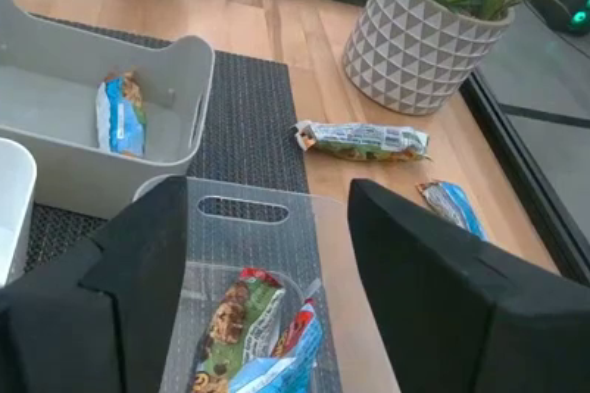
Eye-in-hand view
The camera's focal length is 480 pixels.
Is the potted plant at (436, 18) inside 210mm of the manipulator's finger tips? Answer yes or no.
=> no
